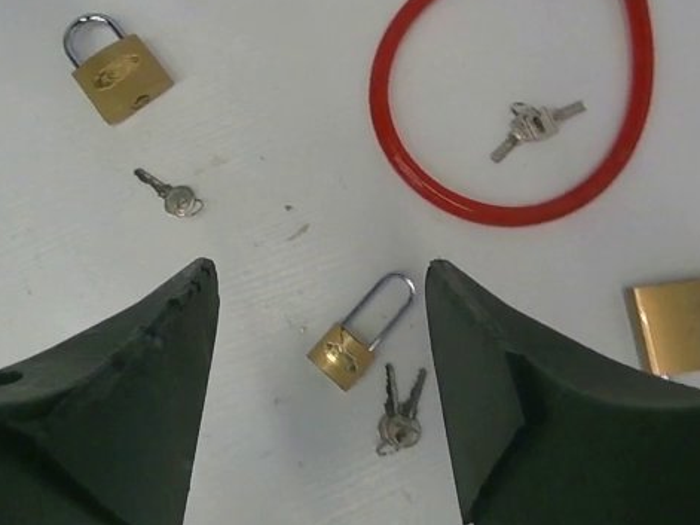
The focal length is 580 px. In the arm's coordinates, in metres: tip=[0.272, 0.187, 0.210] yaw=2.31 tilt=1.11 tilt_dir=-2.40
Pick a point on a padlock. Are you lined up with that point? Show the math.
Padlock: pixel (124, 76)
Where the gripper would land if it went straight down: (330, 310)
Offset right in the picture ≈ -0.128 m
Offset up in the picture ≈ 0.141 m
Picture right, in the arm's axes = (cos(yaw), sin(yaw)) = (cos(2.31), sin(2.31)) = (-0.674, 0.739)
Picture up, in the arm's axes = (-sin(yaw), cos(yaw)) = (-0.739, -0.674)
Move = offset right · picture right + offset up · picture up = -0.128 · (-0.674, 0.739) + 0.141 · (-0.739, -0.674) = (-0.018, -0.190) m
Goal = tip + move = (0.272, 0.187) + (-0.018, -0.190) = (0.254, -0.003) m
Length of the move = √((-0.018)² + (-0.190)²) = 0.191 m
Lined up (within 0.02 m)? 0.191 ≥ 0.02, so no
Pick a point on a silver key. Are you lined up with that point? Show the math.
Silver key: pixel (180, 198)
Where the gripper would land if it went straight down: (330, 310)
Offset right in the picture ≈ -0.092 m
Offset up in the picture ≈ 0.067 m
Picture right, in the arm's axes = (cos(yaw), sin(yaw)) = (cos(2.31), sin(2.31)) = (-0.674, 0.739)
Picture up, in the arm's axes = (-sin(yaw), cos(yaw)) = (-0.739, -0.674)
Move = offset right · picture right + offset up · picture up = -0.092 · (-0.674, 0.739) + 0.067 · (-0.739, -0.674) = (0.012, -0.113) m
Goal = tip + move = (0.272, 0.187) + (0.012, -0.113) = (0.284, 0.074) m
Length of the move = √(0.012² + (-0.113)²) = 0.114 m
Lined up (within 0.02 m)? 0.114 ≥ 0.02, so no
